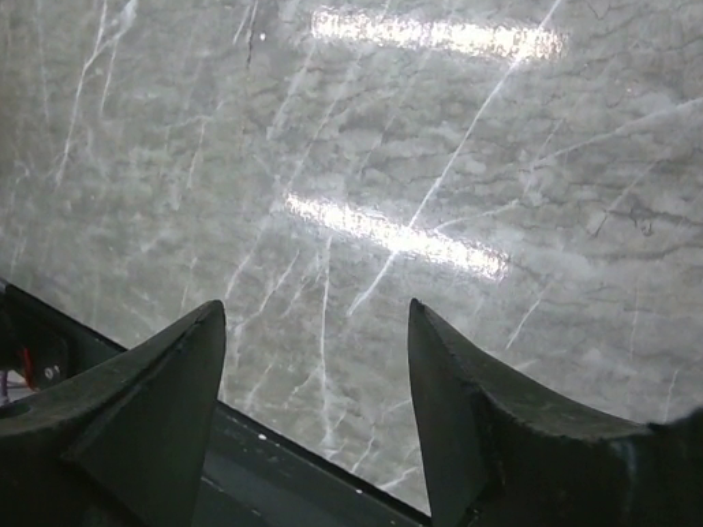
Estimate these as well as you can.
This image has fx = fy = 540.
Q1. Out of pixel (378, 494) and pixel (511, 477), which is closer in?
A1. pixel (511, 477)

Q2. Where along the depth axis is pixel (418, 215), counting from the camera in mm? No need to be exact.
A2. 289 mm

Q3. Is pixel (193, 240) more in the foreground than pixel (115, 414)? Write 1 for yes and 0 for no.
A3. 0

